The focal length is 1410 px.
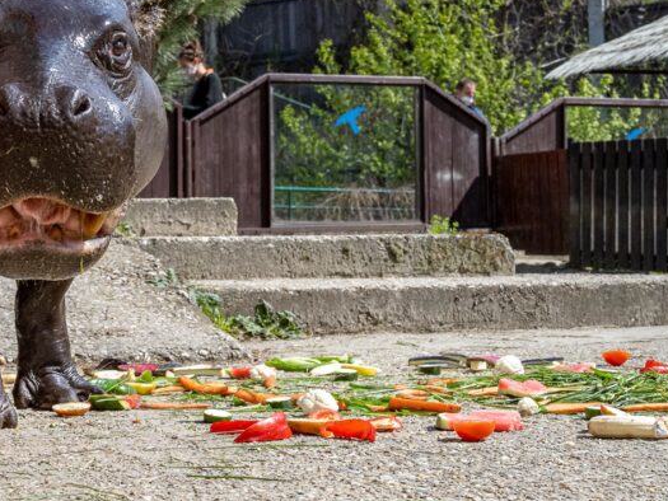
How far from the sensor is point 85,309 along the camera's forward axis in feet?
19.6

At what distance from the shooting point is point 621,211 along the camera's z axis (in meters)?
12.7

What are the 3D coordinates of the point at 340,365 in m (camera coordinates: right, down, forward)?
(0.02, 0.42, 5.16)

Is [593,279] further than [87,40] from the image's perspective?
Yes

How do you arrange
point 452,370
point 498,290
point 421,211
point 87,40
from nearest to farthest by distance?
point 87,40 → point 452,370 → point 498,290 → point 421,211

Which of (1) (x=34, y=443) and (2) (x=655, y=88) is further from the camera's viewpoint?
(2) (x=655, y=88)

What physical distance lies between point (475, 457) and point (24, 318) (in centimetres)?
151

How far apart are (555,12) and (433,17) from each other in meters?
2.71

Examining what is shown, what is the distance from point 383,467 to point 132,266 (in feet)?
11.8

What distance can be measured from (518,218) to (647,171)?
2461 mm

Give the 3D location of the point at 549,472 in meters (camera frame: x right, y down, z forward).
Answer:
(0.48, 0.50, 3.25)

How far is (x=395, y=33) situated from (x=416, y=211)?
367 inches

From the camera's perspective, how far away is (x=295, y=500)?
287 cm

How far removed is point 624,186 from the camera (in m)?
12.7

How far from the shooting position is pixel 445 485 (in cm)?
305

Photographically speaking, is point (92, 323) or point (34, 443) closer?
point (34, 443)

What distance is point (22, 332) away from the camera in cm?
423

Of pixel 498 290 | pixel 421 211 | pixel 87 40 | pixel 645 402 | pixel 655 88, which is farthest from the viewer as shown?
pixel 655 88

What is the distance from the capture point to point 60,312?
424cm

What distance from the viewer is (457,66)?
21.8 meters

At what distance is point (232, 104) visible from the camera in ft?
42.2

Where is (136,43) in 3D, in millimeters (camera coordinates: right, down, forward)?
(-477, -502, 3391)

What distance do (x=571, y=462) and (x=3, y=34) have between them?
1.65 meters
